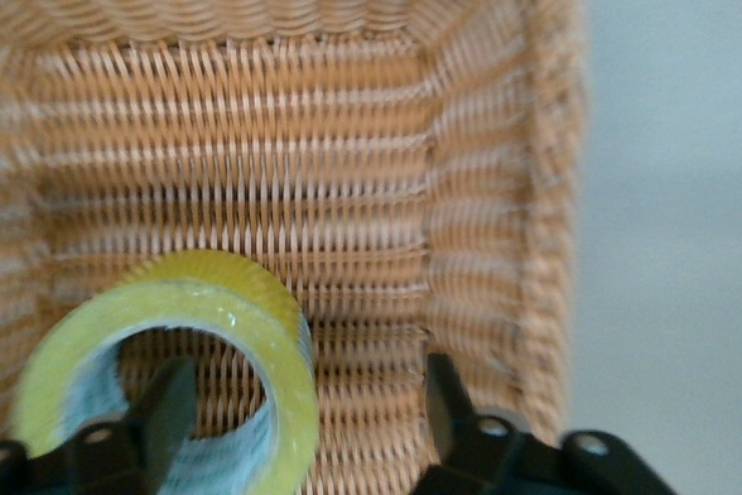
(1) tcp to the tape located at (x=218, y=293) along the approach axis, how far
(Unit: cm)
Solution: 0.9
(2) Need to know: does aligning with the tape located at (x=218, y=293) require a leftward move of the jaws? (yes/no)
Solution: Yes.
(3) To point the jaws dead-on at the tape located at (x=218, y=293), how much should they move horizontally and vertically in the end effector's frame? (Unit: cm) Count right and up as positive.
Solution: [-3.2, 2.4]
